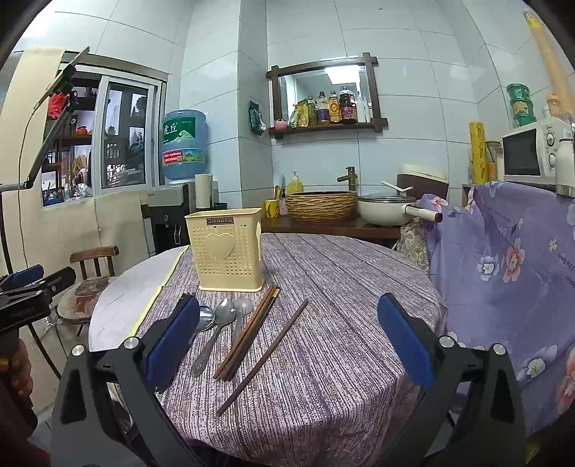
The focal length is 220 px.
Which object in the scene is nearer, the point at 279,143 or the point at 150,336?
the point at 150,336

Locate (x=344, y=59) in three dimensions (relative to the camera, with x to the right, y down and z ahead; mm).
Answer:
(377, -1133, 1084)

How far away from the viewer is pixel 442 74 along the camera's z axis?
88.9 cm

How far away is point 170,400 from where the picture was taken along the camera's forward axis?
156 millimetres

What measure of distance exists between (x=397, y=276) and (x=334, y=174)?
1026 mm

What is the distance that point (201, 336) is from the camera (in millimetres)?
274

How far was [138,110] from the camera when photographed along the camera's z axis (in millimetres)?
988

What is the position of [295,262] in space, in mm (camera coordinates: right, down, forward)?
(22, 77, 566)

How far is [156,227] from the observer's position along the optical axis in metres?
1.085

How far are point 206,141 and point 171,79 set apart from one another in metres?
0.618

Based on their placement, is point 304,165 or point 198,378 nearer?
point 198,378

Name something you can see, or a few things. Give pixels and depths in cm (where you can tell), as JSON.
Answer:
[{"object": "microwave", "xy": [532, 151]}, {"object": "lone chopstick", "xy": [264, 356], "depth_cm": 24.0}, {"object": "pan", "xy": [388, 208], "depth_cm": 84.1}, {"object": "cream perforated utensil holder", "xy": [227, 248], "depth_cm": 39.5}, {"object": "round table", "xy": [341, 287], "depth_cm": 40.9}, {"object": "floral cloth", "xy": [503, 273]}]

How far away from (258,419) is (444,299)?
2.513ft

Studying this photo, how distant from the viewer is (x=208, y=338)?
270mm

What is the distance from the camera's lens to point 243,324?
30.8 cm

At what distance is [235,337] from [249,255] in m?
0.159

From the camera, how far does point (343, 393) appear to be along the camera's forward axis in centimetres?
17.3

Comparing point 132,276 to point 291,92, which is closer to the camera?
point 132,276
